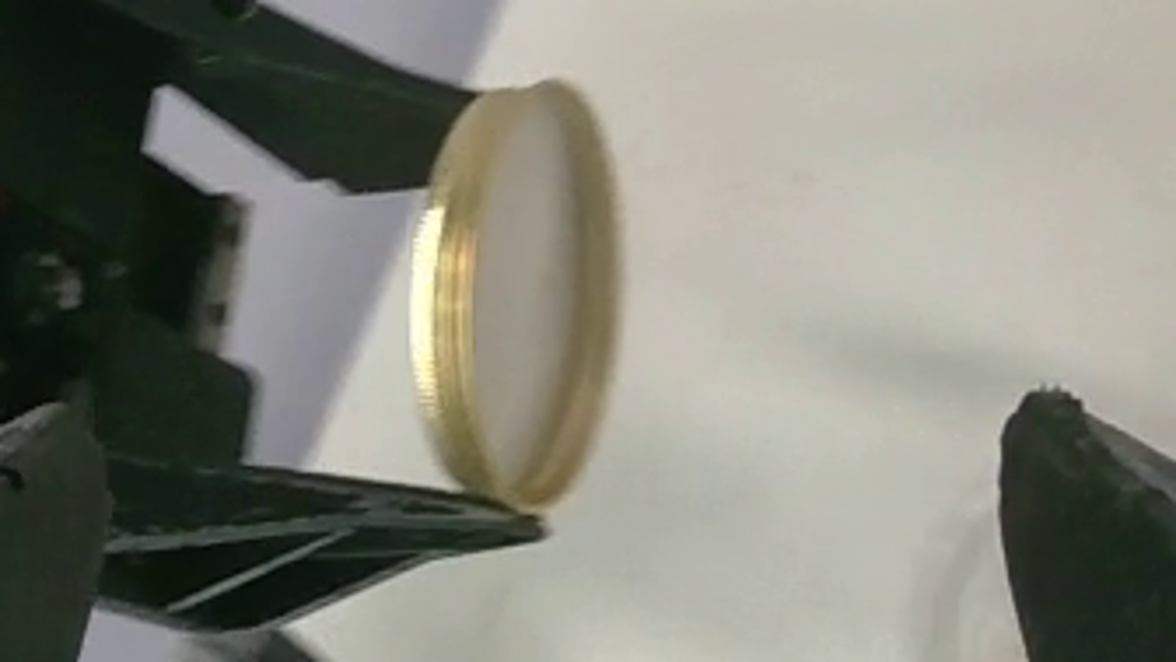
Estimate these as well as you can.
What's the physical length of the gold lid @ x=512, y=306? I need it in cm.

7.8

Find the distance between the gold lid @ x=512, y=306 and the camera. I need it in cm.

27.7

